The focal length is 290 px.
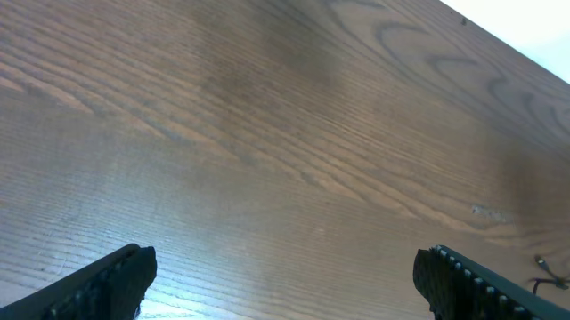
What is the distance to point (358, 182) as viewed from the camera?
15.85 inches

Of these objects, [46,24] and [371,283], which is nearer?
[46,24]

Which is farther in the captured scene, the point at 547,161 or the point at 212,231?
the point at 547,161

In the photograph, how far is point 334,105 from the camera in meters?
0.394

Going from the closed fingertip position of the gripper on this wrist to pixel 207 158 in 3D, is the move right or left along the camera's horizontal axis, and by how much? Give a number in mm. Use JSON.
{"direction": "left", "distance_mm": 91}

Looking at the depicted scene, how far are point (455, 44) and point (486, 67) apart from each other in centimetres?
7.8

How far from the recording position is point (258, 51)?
361mm

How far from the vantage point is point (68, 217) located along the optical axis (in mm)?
289

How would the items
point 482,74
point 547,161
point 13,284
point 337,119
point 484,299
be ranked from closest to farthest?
point 484,299
point 13,284
point 337,119
point 482,74
point 547,161

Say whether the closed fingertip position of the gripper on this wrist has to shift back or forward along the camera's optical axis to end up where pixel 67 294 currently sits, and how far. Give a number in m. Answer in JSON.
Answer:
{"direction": "back", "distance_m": 0.032}

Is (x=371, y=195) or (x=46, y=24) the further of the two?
(x=371, y=195)

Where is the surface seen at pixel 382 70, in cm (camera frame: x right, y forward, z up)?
(14.0, 42.3, 13.2)

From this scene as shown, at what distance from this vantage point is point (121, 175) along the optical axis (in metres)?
0.306

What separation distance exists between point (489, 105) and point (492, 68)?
2.60 inches

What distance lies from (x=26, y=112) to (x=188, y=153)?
15.6 cm

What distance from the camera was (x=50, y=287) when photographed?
0.215 feet

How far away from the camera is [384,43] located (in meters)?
0.426

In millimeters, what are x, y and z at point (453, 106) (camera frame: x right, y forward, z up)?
(271, 468, 88)

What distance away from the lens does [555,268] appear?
1.764ft

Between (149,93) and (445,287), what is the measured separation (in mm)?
326

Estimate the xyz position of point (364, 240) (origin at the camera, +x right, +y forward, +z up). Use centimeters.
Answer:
(10.8, 40.3, -11.2)

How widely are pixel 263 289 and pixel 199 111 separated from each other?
0.227 meters

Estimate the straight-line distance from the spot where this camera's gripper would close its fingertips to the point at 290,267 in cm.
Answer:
28.9

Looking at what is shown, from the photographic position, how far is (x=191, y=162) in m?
0.330

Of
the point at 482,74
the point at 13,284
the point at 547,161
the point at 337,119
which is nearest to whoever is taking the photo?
the point at 13,284

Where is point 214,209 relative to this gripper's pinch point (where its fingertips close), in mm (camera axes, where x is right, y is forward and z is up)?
(-84, 242, -23)

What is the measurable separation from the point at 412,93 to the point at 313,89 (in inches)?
6.59
